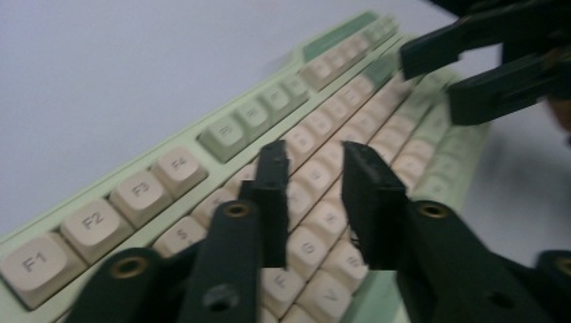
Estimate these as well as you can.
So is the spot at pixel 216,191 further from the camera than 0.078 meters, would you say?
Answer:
yes
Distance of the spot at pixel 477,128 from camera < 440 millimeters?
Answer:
yes
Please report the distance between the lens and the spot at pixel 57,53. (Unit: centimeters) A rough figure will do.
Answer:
19 centimeters
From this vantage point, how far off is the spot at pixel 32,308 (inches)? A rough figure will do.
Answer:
4 inches
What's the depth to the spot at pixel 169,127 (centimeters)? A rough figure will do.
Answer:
18 centimeters
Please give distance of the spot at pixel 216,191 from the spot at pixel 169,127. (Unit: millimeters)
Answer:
79 millimeters
